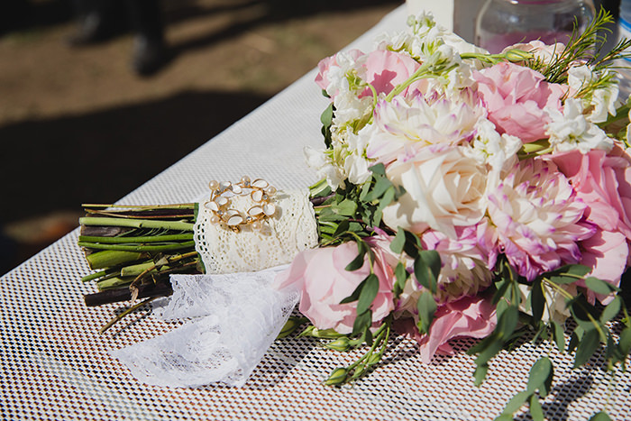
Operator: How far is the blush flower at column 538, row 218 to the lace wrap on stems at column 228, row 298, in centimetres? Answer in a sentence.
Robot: The distance separating the blush flower at column 538, row 218 and the lace wrap on stems at column 228, row 298 is roughly 22.1 centimetres.
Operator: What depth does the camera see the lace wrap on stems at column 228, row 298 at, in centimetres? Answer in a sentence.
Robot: The lace wrap on stems at column 228, row 298 has a depth from the camera of 55.8 centimetres.
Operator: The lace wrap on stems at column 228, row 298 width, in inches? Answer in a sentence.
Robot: The width of the lace wrap on stems at column 228, row 298 is 3.3 inches.
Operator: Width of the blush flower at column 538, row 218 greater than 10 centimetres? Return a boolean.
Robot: false
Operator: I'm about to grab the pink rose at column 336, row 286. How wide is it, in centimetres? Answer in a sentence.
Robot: A grasp on the pink rose at column 336, row 286 requires a jaw opening of about 7.4 centimetres.
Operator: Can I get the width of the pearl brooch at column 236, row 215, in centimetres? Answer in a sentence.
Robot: From the image, the width of the pearl brooch at column 236, row 215 is estimated at 4.9 centimetres.
